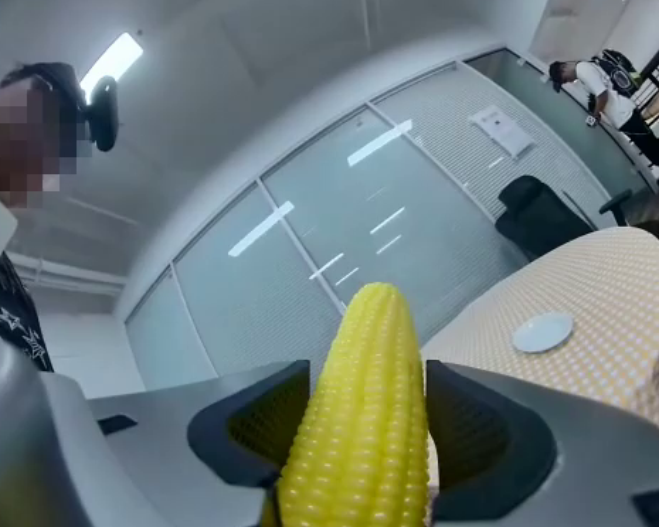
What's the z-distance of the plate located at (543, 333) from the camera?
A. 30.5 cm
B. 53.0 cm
A

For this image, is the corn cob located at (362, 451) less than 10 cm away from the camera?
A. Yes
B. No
A

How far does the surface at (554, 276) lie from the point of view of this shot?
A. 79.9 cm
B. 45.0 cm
B

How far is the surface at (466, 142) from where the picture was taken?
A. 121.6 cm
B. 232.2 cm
A

